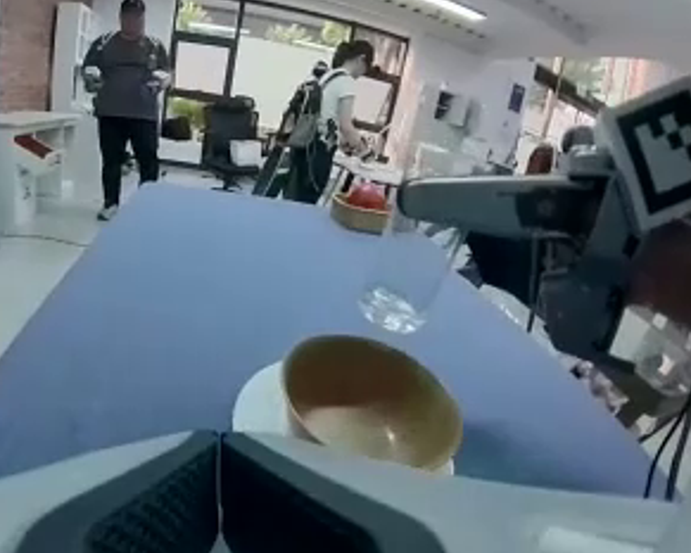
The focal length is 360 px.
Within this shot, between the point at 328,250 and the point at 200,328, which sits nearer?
the point at 200,328

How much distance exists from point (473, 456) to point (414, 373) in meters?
0.089

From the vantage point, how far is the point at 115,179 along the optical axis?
7.423 feet

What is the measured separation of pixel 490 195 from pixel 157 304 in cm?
29.1

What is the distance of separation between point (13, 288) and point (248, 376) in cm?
177.2

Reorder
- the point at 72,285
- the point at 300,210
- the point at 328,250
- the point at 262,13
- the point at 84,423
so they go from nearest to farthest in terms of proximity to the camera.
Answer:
the point at 84,423, the point at 72,285, the point at 328,250, the point at 300,210, the point at 262,13

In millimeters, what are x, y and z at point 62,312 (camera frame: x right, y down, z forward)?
(-243, 35, 248)

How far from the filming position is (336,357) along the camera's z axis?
262mm

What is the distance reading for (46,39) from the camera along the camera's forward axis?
2260mm

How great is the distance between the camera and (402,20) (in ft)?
15.526

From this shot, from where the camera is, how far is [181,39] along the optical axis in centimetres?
397.2

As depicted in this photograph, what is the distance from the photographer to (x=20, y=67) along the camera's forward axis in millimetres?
1948

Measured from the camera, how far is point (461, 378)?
37.0 cm

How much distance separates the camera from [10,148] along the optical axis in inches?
58.64

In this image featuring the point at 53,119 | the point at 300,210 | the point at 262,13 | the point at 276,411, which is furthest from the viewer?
the point at 262,13

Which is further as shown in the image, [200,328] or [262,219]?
[262,219]

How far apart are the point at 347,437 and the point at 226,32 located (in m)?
5.451

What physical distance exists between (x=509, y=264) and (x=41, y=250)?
7.565 feet

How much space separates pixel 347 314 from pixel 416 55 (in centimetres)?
577.0

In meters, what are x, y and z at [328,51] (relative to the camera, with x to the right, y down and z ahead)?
(-0.065, -3.228, 4.742)

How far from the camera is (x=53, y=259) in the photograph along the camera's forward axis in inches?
61.58

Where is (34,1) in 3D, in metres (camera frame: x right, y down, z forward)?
(-2.543, -2.553, 1.856)

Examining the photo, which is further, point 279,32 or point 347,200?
point 279,32
